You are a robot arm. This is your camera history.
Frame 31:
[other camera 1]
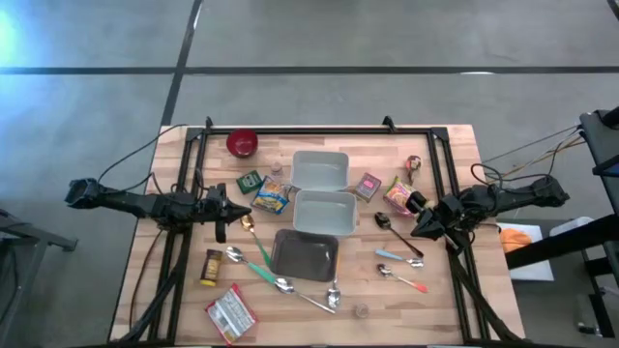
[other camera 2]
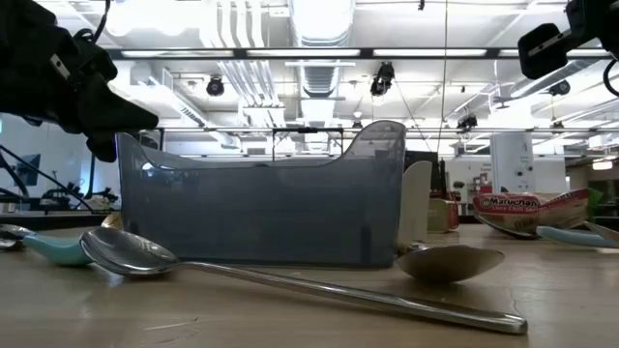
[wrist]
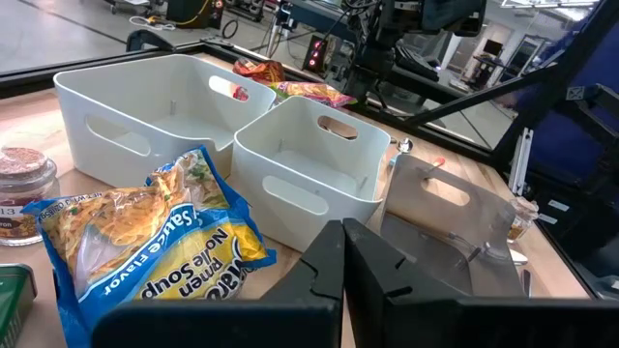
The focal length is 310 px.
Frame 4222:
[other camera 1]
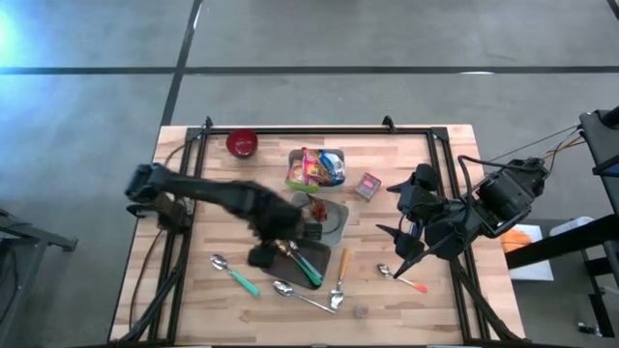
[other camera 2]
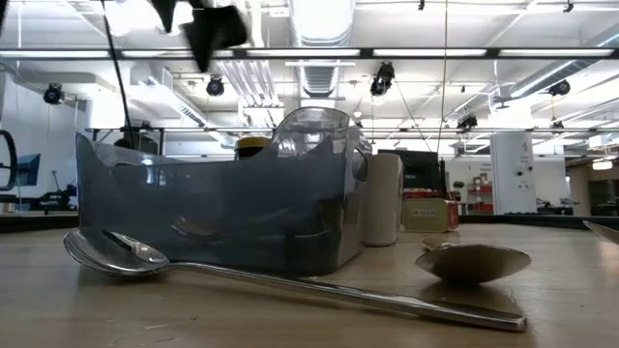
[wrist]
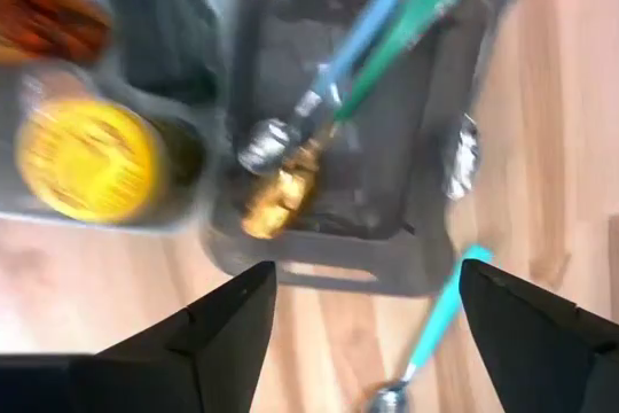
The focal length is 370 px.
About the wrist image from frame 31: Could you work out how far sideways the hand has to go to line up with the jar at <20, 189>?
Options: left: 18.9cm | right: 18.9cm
left: 18.9cm
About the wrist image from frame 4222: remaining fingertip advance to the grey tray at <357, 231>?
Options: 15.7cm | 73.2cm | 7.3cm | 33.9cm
15.7cm
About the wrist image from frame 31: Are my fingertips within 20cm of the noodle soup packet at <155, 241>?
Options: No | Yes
Yes
